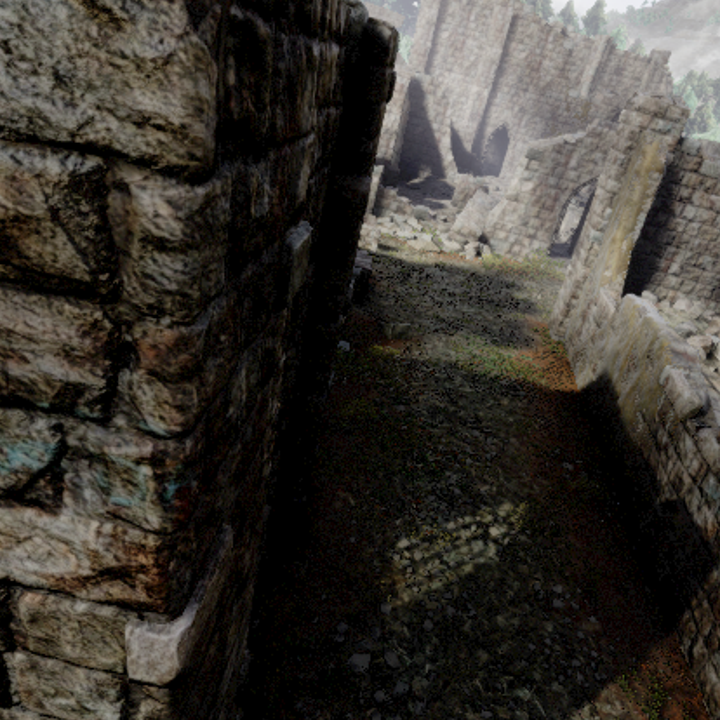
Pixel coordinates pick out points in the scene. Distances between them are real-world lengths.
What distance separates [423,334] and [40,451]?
1466 centimetres

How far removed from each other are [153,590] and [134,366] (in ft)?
2.49

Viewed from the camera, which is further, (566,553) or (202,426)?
(566,553)

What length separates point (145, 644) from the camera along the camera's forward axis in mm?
1771

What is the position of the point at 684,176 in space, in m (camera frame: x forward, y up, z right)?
(14.99, 5.18, 9.16)

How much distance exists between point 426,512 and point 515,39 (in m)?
40.1

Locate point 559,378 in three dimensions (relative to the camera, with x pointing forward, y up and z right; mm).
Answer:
(14861, -486, 5483)

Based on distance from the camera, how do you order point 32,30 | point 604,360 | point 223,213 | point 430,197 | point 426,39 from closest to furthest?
1. point 32,30
2. point 223,213
3. point 604,360
4. point 430,197
5. point 426,39

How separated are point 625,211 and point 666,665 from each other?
37.7ft

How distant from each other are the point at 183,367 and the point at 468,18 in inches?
1774

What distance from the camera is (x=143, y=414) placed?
4.65ft

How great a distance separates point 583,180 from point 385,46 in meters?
21.7

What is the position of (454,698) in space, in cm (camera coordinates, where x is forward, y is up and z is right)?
(645, -394, 112)

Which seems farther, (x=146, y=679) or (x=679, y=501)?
(x=679, y=501)

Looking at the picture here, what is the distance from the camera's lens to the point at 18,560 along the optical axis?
1714 millimetres

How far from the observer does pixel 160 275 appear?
1.24 meters

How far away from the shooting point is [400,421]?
37.4ft

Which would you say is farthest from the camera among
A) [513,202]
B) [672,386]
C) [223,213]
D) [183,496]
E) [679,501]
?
[513,202]

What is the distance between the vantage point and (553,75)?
39.3 meters

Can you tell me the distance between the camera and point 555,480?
1066 centimetres

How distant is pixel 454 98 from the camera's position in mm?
41061

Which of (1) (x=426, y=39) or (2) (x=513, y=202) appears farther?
(1) (x=426, y=39)

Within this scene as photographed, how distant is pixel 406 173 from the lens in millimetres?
34603
